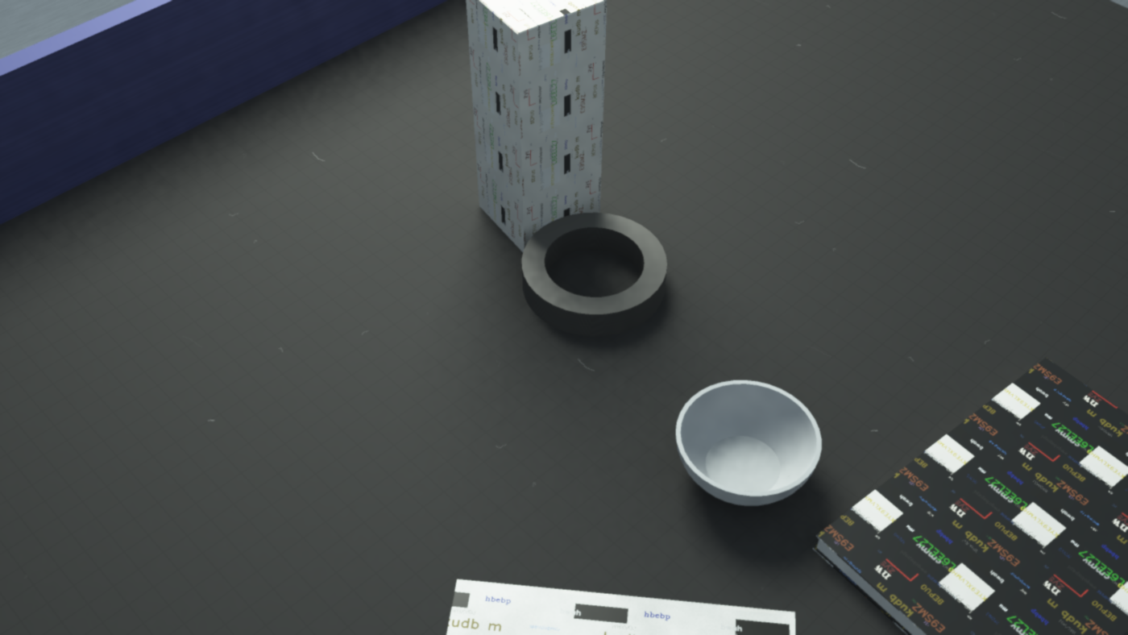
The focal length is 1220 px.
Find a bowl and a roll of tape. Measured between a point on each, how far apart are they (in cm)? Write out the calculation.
Bowl: pixel (748, 442), depth ~ 83.2 cm
Roll of tape: pixel (586, 309), depth ~ 88.9 cm
Offset across the image ~ 14.2 cm
Depth offset = 88.9 - 83.2 = 5.7 cm
Straight-line distance = sqrt(offset across the image**2 + depth offset**2) = sqrt(14.2**2 + 5.7**2) = 15.3 cm
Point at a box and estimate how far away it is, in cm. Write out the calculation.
Pixel: (537, 109)
Opposite edges: (474, 126), (602, 126)
Apparent size = 602 - 474 = 128 px
Actual size ~ 9.7 cm
Depth = focal length * actual size / apparent size = 1220 * 9.7 / 128 = 92.5 cm
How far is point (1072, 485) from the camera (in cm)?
79.4
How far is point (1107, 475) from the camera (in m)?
0.799
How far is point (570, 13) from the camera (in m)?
0.829
